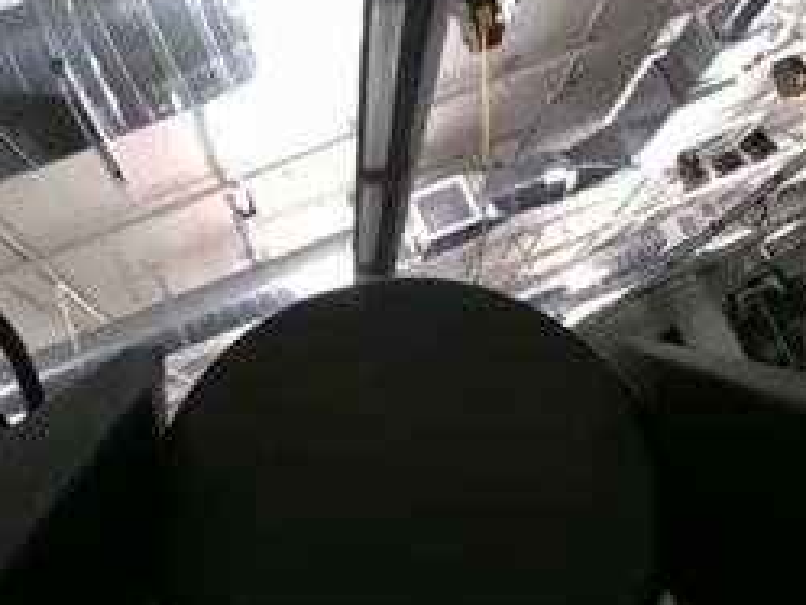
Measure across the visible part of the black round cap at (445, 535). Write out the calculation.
Physical size ≈ 4.2 cm
Edge pixels: (169, 535), (652, 535)
Size in pixels = 652 - 169 = 483 px
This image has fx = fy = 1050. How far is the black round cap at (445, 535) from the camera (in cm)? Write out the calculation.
Depth = focal length × physical size / size in pixels = 1050 × 4.2 / 483 = 9.1 cm
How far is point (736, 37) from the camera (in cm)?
504.0
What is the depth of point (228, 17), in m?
2.752
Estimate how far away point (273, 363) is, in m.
0.100
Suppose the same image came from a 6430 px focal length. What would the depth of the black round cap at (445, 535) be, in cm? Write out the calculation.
Depth = focal length × physical size / size in pixels = 6430 × 4.2 / 483 = 55.9 cm
